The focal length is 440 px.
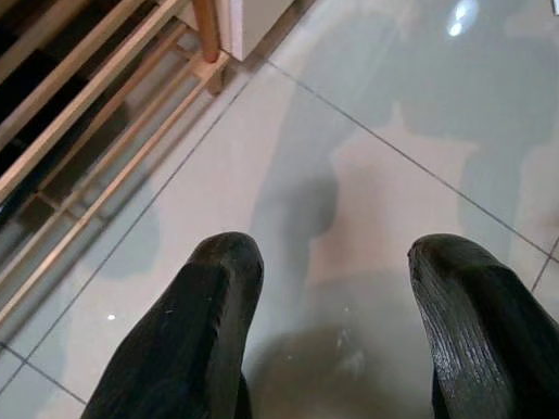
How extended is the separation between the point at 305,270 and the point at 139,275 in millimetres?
238

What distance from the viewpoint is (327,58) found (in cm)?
70.6

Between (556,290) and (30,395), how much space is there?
30.36 inches

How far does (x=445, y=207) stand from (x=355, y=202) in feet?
0.464

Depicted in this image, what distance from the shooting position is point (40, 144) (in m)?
0.390

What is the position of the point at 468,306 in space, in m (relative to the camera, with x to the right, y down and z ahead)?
(0.030, 0.016, 0.070)

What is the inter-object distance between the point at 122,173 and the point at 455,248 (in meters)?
0.600

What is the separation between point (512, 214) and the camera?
2.215 ft

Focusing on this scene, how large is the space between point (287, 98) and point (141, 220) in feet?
0.942

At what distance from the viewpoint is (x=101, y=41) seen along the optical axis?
0.393 m

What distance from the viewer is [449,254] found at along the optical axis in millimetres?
83

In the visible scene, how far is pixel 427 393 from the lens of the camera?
0.636m

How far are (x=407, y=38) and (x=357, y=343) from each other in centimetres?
49.6

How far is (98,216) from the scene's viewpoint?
25.42 inches

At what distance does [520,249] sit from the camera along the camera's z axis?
668 millimetres

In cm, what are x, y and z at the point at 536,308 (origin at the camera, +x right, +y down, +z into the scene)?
(3.9, 1.5, 6.4)

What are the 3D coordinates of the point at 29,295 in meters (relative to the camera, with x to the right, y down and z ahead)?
(-0.344, 0.119, 0.627)

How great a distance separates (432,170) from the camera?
2.233 ft
